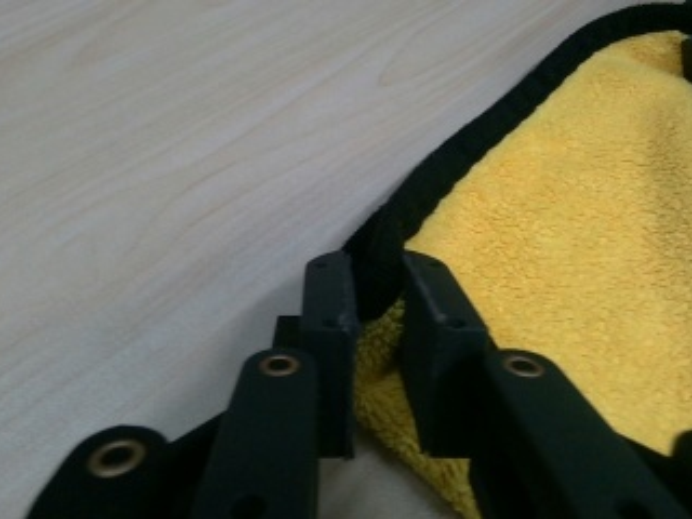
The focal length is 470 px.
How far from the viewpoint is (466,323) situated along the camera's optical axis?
0.242 feet

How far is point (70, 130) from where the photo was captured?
135 mm

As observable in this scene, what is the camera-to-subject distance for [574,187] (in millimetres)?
128

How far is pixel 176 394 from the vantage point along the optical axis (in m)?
0.103

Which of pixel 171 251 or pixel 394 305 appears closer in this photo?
pixel 394 305

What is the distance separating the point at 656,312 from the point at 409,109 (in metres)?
0.092

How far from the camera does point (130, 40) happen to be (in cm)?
15.6

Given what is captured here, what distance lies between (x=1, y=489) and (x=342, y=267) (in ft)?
0.267

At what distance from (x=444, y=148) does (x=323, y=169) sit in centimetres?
3.5

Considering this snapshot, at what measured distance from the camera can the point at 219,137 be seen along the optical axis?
140 millimetres

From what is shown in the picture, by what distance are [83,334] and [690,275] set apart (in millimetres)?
140

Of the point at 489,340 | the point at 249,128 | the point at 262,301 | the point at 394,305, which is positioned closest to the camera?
the point at 489,340

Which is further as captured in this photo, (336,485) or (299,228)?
(299,228)

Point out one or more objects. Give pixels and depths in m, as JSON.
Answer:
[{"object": "towel", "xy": [619, 249], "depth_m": 0.114}, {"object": "black hem", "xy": [381, 264], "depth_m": 0.097}]

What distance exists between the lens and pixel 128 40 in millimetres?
156

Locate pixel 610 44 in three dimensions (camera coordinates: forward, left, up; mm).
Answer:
(173, -96, 78)

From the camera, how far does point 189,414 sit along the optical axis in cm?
10.2

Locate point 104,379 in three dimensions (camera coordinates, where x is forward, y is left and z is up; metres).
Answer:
(0.103, 0.054, -0.027)
